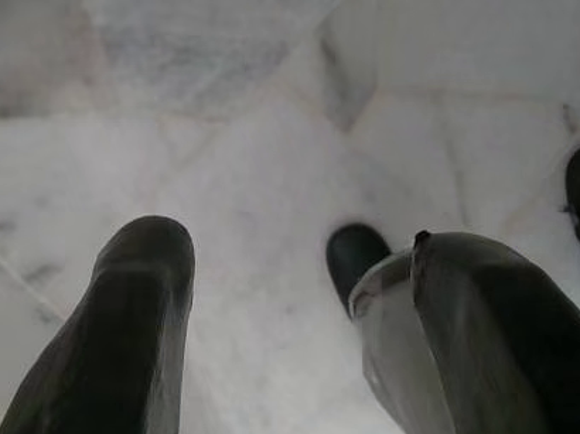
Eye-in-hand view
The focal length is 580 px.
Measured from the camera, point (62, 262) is 66 cm away.
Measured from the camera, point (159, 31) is 62 cm away.
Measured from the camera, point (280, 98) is 63 cm away.
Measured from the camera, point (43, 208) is 65 cm away.
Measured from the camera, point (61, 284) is 67 cm away.
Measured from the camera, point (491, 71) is 62 cm away.
